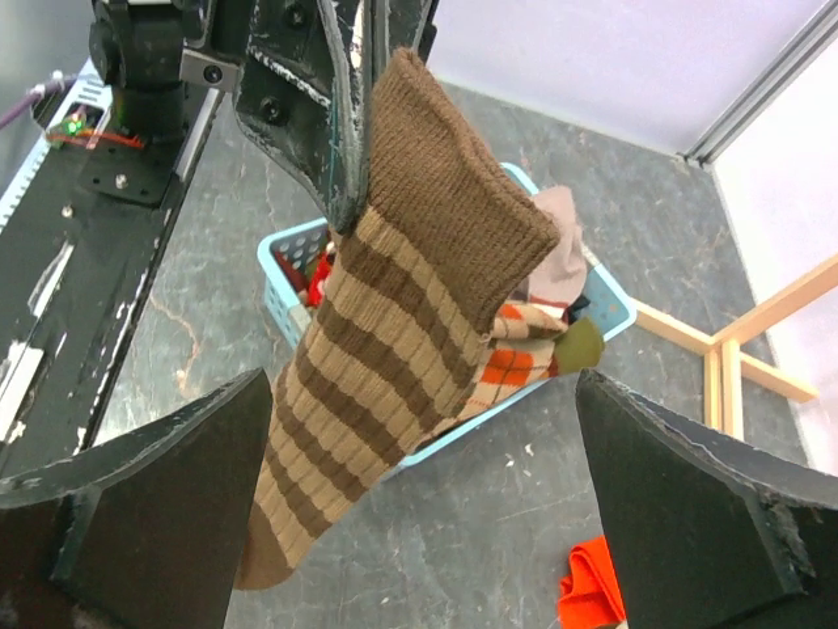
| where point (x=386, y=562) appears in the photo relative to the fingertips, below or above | below |
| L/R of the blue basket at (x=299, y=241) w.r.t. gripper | left |
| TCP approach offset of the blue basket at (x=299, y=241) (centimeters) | 26 |
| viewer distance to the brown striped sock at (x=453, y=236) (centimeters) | 12 |
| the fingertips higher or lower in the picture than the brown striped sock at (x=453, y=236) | lower |
